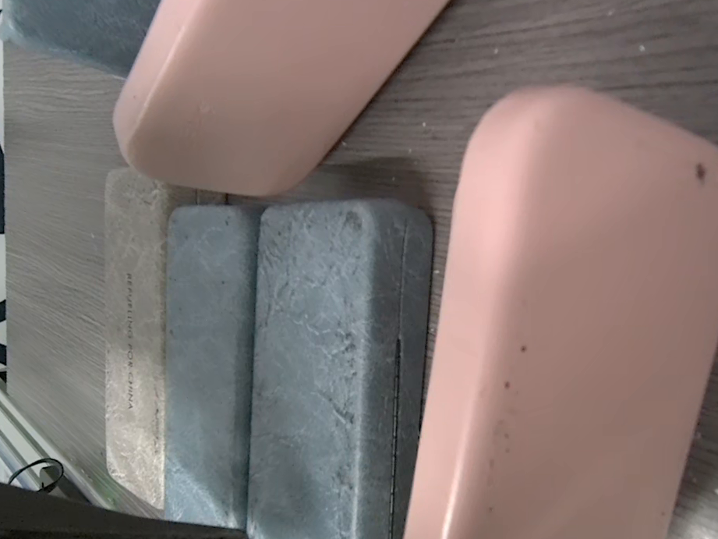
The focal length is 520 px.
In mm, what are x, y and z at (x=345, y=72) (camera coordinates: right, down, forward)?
(-3, -55, 172)

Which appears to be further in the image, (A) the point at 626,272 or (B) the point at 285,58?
(B) the point at 285,58

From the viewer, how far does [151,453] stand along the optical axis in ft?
0.899

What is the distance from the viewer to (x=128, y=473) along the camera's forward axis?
0.292 meters

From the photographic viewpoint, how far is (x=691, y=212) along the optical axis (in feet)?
0.307

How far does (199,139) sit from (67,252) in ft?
1.104

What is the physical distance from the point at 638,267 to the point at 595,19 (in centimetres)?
8.8

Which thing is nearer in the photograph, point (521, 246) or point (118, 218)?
point (521, 246)

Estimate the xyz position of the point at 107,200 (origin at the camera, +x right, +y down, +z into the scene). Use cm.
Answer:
(-13.0, -3.1, 30.6)

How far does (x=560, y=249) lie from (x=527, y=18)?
108 mm

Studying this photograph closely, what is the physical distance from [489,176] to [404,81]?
128 millimetres

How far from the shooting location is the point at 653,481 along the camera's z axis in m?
0.101

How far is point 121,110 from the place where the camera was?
171 millimetres

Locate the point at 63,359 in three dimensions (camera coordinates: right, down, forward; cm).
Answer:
(-24.5, 7.4, 47.4)

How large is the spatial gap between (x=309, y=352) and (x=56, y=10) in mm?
180

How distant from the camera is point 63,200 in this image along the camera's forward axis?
46.2 centimetres

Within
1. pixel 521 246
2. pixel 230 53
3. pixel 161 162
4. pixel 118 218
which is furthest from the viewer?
pixel 118 218

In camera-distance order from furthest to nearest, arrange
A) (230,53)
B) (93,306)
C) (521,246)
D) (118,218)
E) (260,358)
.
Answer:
(93,306) → (118,218) → (260,358) → (230,53) → (521,246)

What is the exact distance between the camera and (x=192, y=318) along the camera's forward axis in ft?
0.785

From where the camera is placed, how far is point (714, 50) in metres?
0.125

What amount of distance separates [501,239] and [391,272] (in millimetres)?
90

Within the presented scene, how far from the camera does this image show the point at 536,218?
78mm

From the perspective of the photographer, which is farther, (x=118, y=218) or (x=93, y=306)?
(x=93, y=306)
